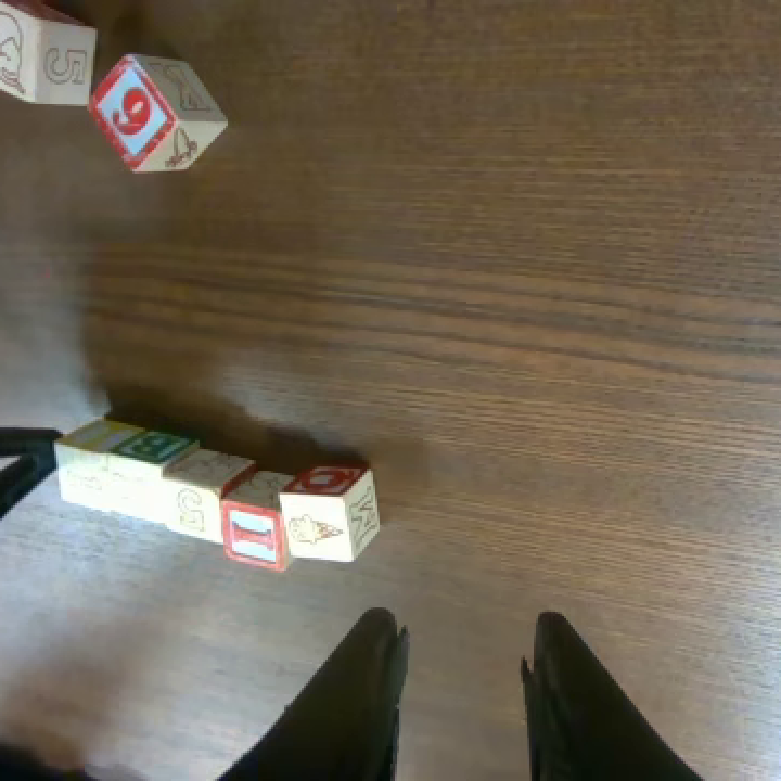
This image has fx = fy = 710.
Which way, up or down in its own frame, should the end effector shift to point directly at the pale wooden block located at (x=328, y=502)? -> It's down in the gripper's frame.
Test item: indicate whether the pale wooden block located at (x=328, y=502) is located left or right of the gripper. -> I'd say left.
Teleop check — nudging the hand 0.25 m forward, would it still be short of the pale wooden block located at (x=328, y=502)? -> Nope.
